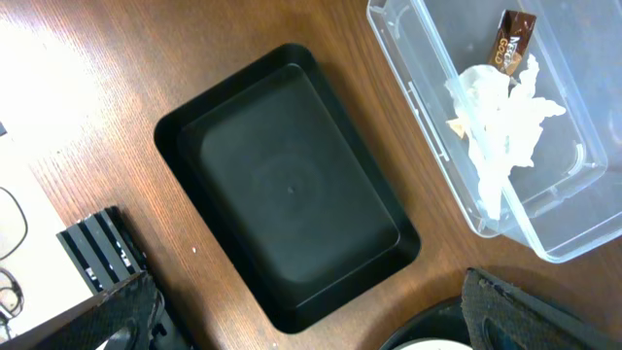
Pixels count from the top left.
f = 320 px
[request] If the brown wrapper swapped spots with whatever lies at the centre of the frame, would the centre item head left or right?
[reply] right
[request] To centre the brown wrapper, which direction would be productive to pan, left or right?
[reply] right
